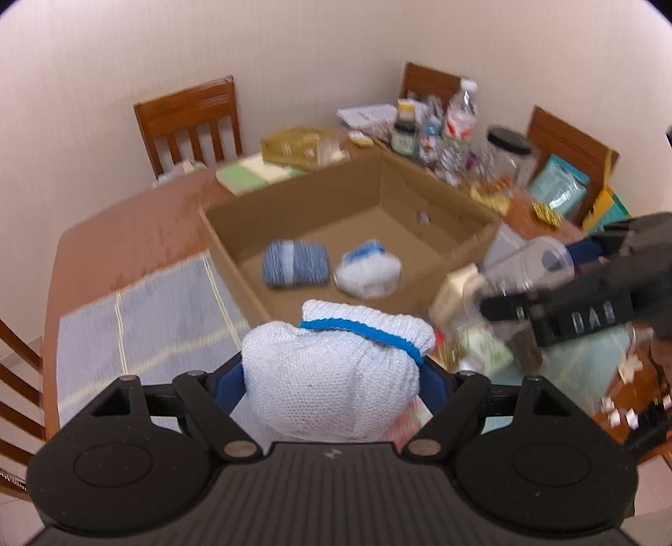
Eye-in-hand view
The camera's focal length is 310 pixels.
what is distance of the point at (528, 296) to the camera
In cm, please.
14.5 centimetres or so.
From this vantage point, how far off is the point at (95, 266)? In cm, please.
The camera is 42.9 centimetres from the point at (95, 266).
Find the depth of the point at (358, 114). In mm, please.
Depth: 1208 millimetres.
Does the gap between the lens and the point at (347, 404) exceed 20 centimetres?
no
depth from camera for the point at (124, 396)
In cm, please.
Looks like 7.8 centimetres.
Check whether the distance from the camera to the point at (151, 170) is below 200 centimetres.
yes
